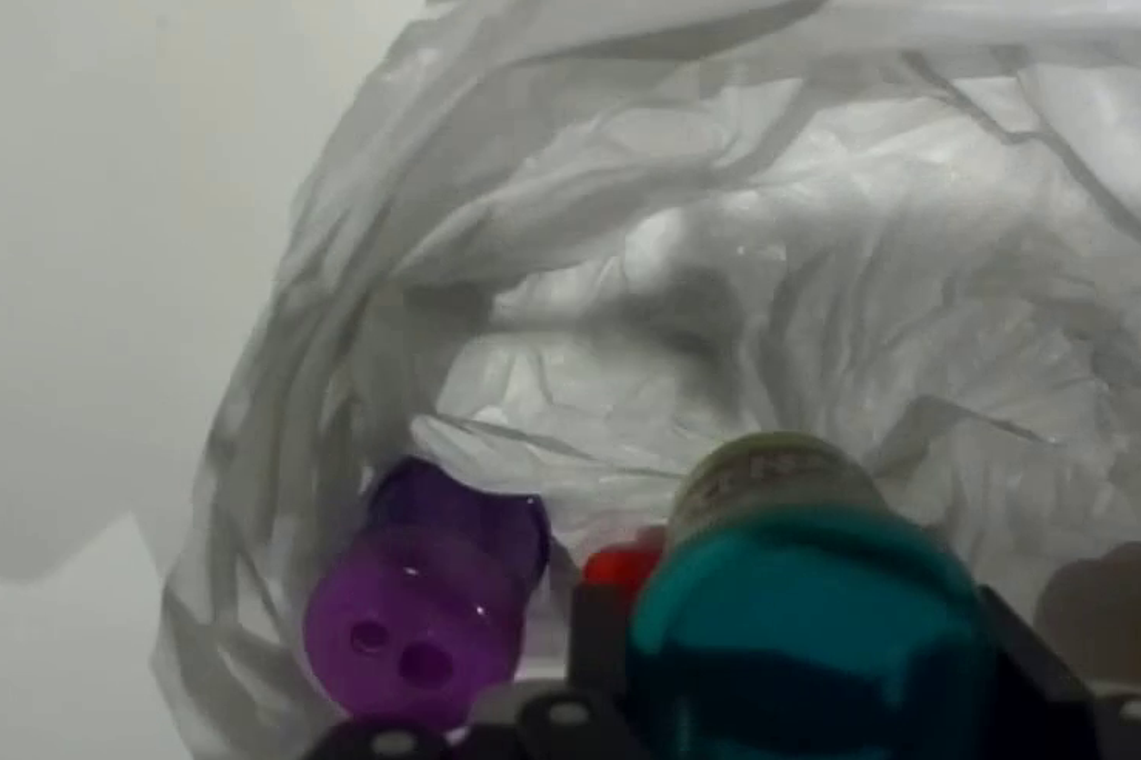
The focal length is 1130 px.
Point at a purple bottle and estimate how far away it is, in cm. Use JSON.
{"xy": [414, 620], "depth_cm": 22.6}
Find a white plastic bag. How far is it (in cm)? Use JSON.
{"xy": [1018, 207], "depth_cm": 22.7}
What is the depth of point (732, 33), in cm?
17.0
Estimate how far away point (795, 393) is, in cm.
24.6
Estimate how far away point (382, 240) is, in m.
0.180
